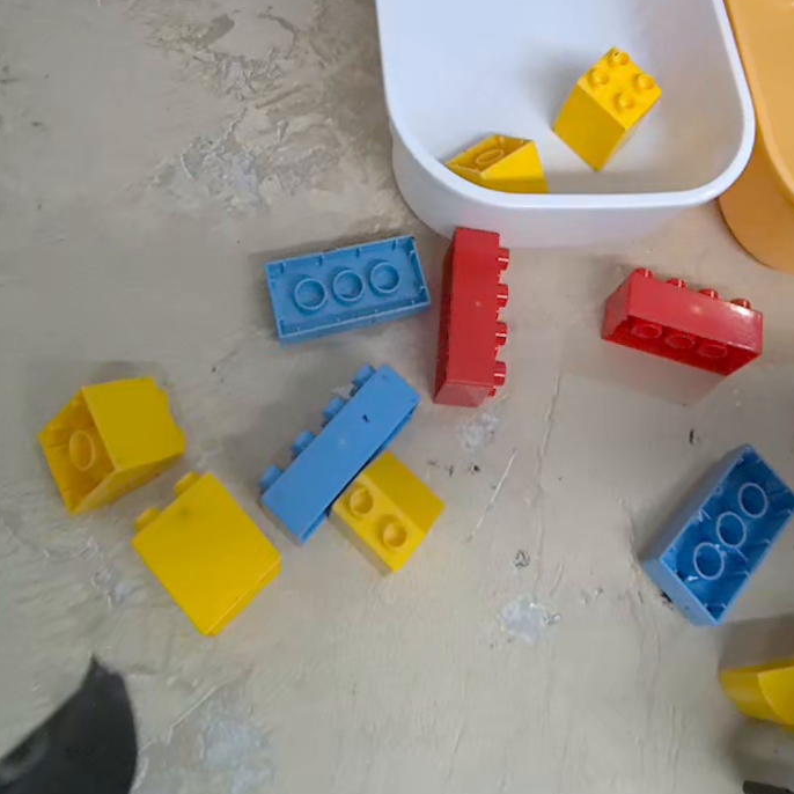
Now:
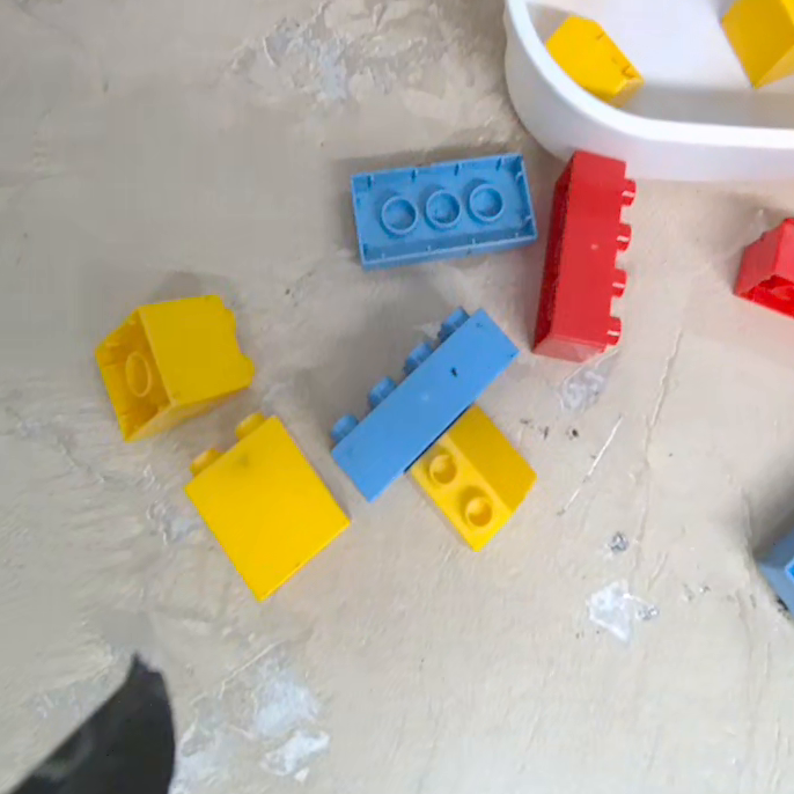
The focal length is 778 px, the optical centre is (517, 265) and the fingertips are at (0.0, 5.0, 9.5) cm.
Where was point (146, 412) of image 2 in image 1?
[89, 484]
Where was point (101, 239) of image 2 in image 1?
[39, 338]
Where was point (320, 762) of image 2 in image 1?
[264, 791]
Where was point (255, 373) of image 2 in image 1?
[187, 443]
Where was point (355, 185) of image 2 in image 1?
[270, 272]
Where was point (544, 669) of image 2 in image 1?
[464, 679]
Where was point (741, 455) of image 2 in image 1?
[619, 473]
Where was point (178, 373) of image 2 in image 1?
[120, 443]
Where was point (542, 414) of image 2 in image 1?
[447, 455]
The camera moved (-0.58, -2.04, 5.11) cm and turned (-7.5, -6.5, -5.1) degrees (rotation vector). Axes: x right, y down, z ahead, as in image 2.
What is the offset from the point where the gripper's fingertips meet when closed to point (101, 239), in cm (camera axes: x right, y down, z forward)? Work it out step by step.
In image 1: (39, 338)
Lens distortion: small
With the camera's turn undone = (39, 338) rotated by (7.5, 6.5, 5.1) degrees = (153, 198)
Shift in x = 153 - 101 = 52 px
Pixels from centre = 153 - 517 = -364 px
Depth = (focal length * move right - pixels from centre * move ahead) / shift = (778 * (-0.58) - (-364) * 5.11) / 52 = (-451.24 - (-1860.04)) / 52 = 1408.8 / 52 = 27.1 cm
Right of the camera = (x - centre x) * depth / focal length = (101 - 517) * 27.1 / 778 = -14.5 cm
Down from the camera = (y - centre y) * depth / focal length = (239 - 265) * 27.1 / 778 = -0.9 cm
Offset = (right, down, depth) - fingertips = (-14.5, -0.9, 27.1) - (0.0, 5.0, 9.5) = (-14.5, -5.9, 17.6) cm
Between the fingers? no
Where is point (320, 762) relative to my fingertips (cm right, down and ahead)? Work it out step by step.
In image 1: (264, 791)
Lens distortion: small
With the camera's turn undone = (264, 791) rotated by (7.5, 6.5, 5.1) degrees = (336, 623)
Shift in y = 623 - 762 = -139 px
Pixels from centre = 623 - 265 = 358 px
Depth = (focal length * move down - pixels from centre * move ahead) / shift = (778 * (-2.04) - 358 * 5.11) / (-139) = (-1587.12 - 1829.38) / (-139) = -3416.5 / (-139) = 24.6 cm
Right of the camera: about -6.2 cm
Down from the camera: about 14.8 cm
Offset = (right, down, depth) - fingertips = (-6.2, 14.8, 24.6) - (0.0, 5.0, 9.5) = (-6.2, 9.8, 15.1) cm
Between the fingers? no
